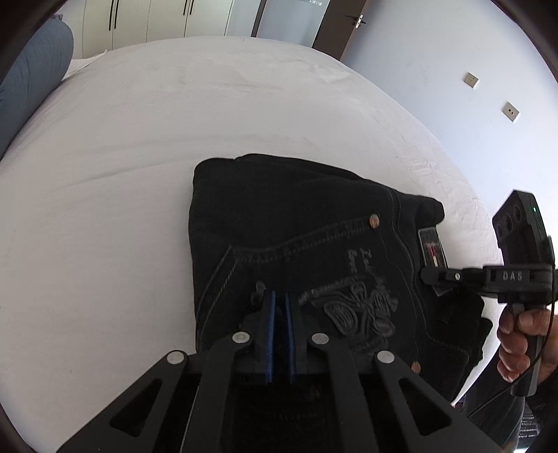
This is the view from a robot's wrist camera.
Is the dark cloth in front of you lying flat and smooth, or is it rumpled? The dark cloth is spread out but rumpled, with folds and wrinkles in it.
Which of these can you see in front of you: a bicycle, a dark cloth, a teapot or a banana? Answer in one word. Cloth
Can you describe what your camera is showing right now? A rumpled dark garment lies on a large white surface like a bed, with a black gripper at the right edge holding part of it.
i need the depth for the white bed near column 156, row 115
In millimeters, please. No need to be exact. 220mm
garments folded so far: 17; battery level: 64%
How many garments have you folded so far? 17 garments
